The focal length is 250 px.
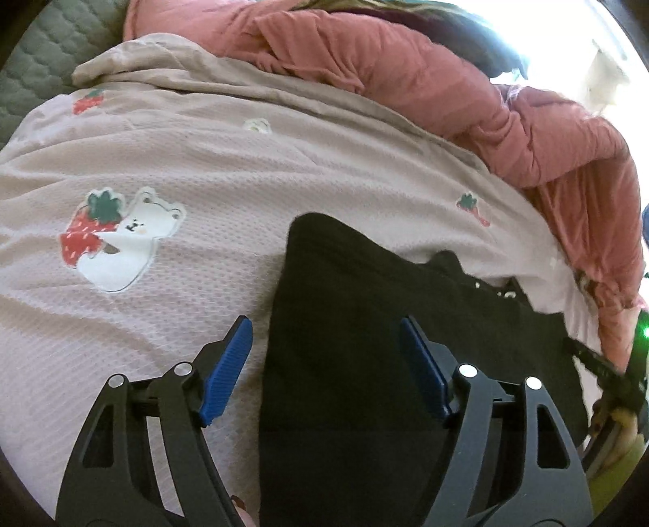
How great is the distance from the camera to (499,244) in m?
0.297

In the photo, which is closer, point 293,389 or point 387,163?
point 293,389

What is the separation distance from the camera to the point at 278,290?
142mm

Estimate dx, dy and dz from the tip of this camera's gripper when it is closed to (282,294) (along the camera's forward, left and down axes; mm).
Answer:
(7, 23, -15)

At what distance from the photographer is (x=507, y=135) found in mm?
329

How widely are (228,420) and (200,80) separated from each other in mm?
398

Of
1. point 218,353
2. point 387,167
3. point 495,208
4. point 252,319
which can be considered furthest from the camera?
point 495,208

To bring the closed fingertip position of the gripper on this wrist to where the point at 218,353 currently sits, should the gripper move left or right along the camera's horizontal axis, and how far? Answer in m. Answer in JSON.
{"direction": "left", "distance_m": 0.038}

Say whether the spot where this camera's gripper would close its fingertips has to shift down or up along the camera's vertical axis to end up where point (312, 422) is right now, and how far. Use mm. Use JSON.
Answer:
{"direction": "down", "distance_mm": 42}

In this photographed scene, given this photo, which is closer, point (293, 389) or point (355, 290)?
point (293, 389)

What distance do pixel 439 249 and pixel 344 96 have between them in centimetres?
25.4

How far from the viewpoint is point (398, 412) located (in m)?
0.110

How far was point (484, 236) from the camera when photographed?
28.7 cm

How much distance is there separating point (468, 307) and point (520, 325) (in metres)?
0.102

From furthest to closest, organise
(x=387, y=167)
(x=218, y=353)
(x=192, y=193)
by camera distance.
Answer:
(x=387, y=167) → (x=192, y=193) → (x=218, y=353)

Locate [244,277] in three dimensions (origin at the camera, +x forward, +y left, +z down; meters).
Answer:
(0.148, 0.049, 0.011)

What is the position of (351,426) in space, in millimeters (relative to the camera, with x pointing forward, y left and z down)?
(101, -13, 81)

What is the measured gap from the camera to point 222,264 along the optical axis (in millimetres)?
147

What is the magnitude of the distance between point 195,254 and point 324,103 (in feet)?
0.953

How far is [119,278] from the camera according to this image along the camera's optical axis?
113mm

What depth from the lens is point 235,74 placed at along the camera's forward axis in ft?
0.915

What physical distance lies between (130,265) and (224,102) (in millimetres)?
236

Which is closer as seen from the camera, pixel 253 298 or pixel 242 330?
pixel 242 330

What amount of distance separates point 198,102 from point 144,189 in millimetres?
169

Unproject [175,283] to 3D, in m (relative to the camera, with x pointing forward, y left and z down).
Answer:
(0.128, 0.087, 0.014)

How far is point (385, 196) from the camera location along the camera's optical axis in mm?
239

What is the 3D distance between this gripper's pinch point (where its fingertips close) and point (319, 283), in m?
0.023
